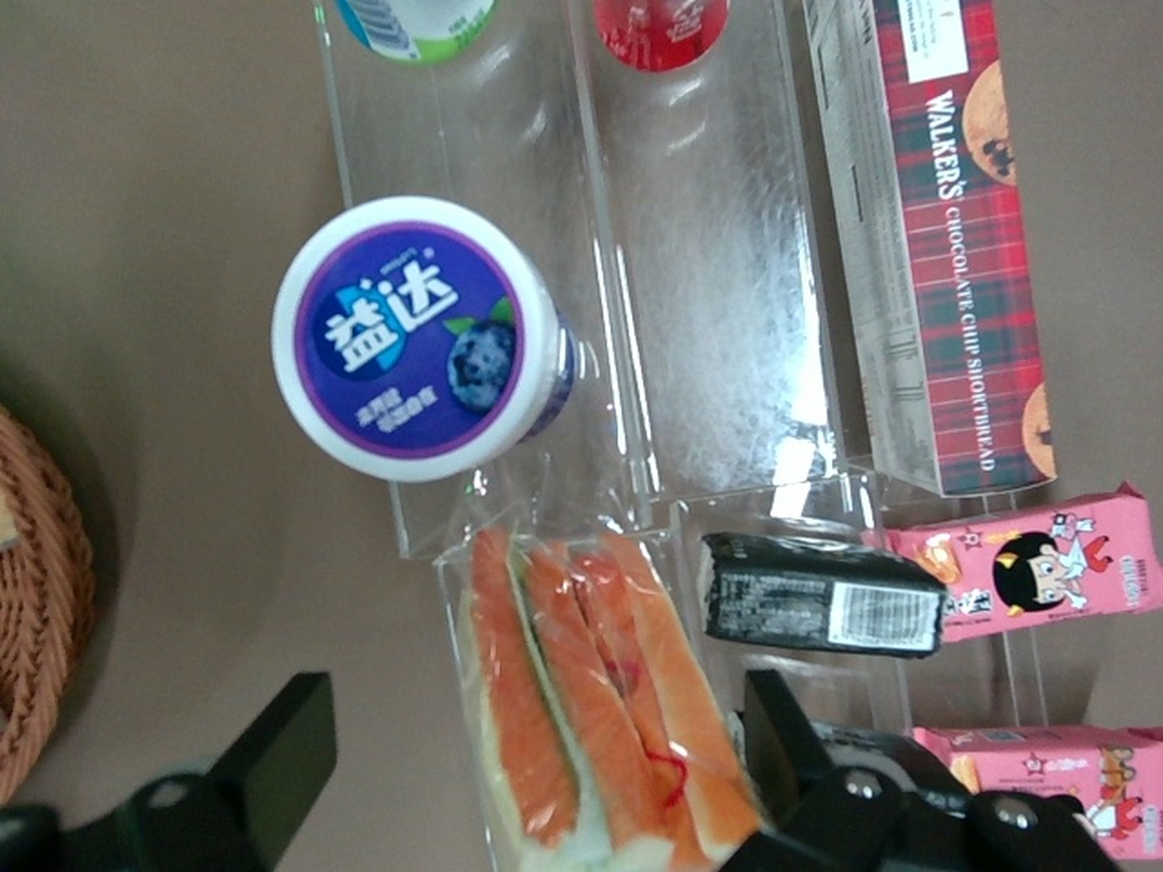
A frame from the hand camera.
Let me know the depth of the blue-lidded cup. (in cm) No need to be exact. 13 cm
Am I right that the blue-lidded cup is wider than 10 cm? no
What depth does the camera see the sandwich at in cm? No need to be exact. 14 cm
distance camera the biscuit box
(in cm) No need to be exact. 24 cm
